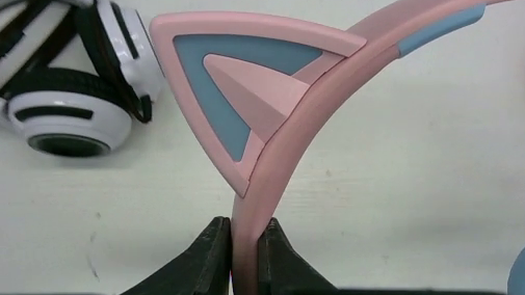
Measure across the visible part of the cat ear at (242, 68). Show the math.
True size: about 3.9 cm
Edge pixels: (173, 14), (293, 109)
Size in pixels = sqrt((293 - 173)^2 + (109 - 14)^2) = 153 px
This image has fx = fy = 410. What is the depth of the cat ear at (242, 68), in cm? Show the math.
Depth = focal length * true size / size in pixels = 410 * 3.9 / 153 = 10.5 cm
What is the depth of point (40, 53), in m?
0.400
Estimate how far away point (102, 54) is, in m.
0.322
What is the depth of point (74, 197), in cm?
39.1
